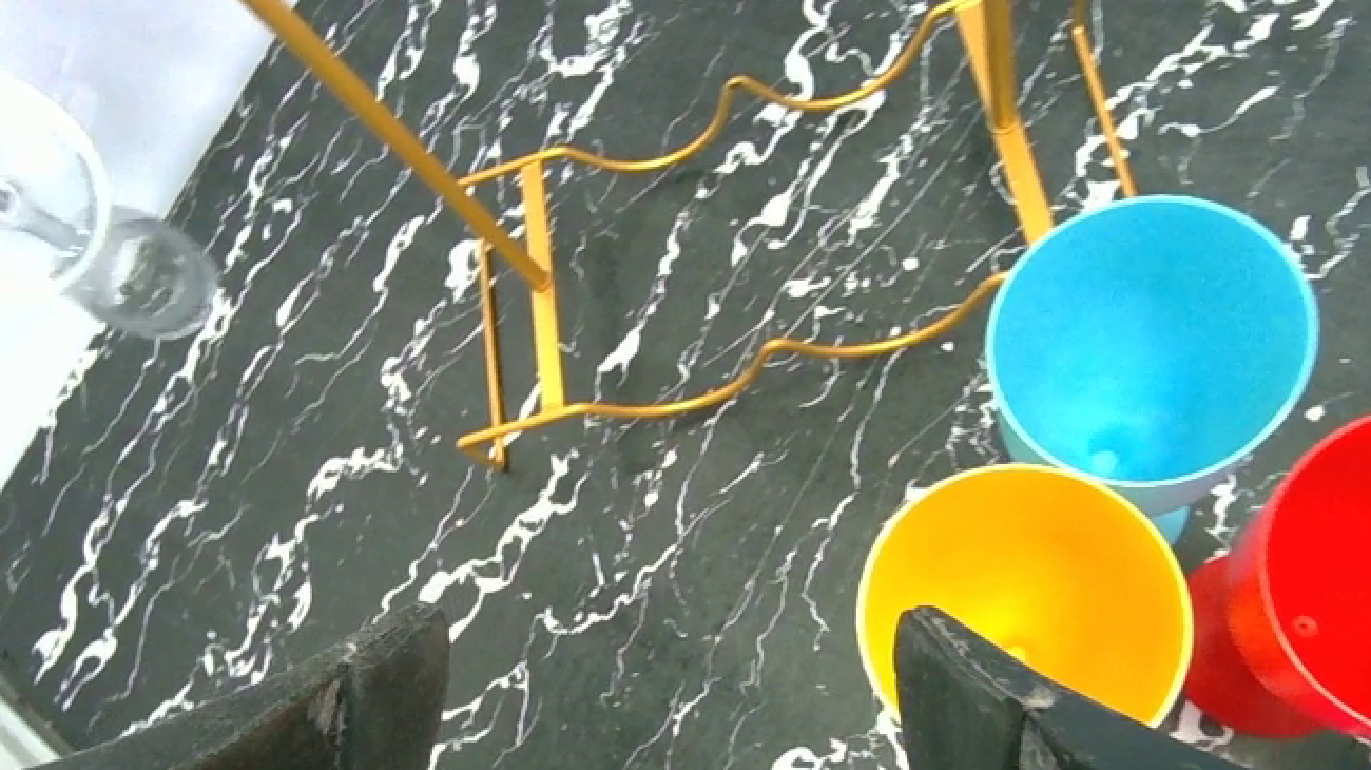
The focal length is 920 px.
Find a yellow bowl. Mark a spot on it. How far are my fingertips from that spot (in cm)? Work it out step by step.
Where the fingertips would meet: at (666, 624), depth ~ 14.9 cm
Yellow bowl: at (1019, 547), depth ~ 28.1 cm
Ahead = object depth - fingertip depth = 28.1 - 14.9 = 13.2 cm
Right of the fingertips ~ 10.2 cm
Down from the fingertips ~ -0.8 cm
Total distance = sqrt(ahead**2 + right**2 + down**2) = sqrt(13.2**2 + 10.2**2 + (-0.8)**2) = 16.7 cm
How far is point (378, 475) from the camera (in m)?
0.522
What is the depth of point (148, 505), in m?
0.574
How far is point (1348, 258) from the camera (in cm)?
38.9
